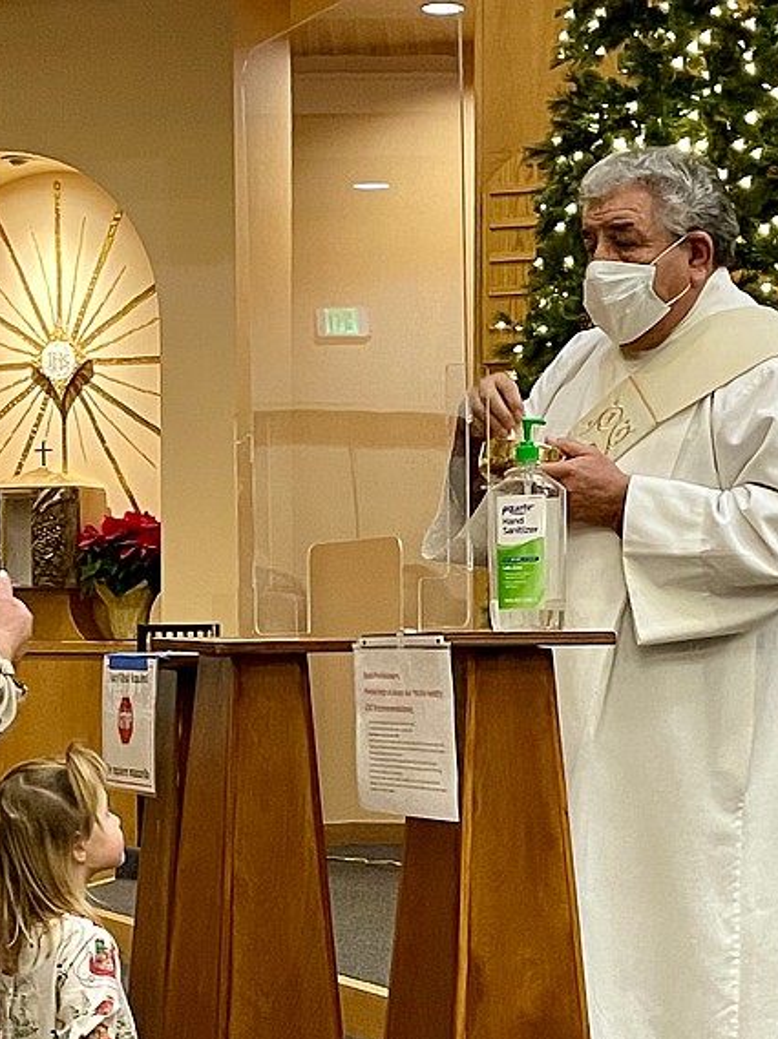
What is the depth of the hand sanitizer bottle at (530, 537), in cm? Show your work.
Opposite edges: (525, 417), (525, 631)
Real span ≈ 26.0 cm
Span in the image = 631 - 417 = 214 px
Focal length ≈ 2220 px
Depth = focal length · real span / span in the image = 2220 · 26.0 / 214 = 269.7 cm
